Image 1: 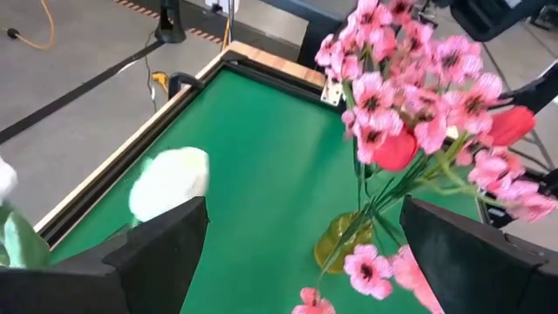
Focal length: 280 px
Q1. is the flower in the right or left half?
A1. right

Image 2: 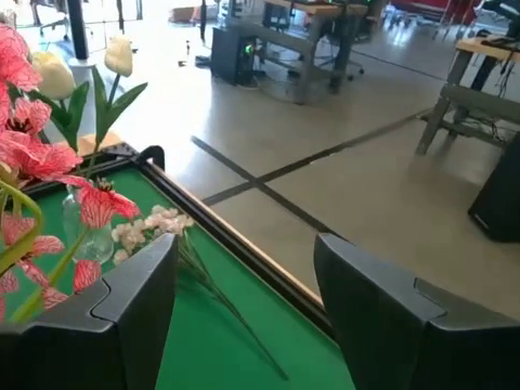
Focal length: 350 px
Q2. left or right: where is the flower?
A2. left

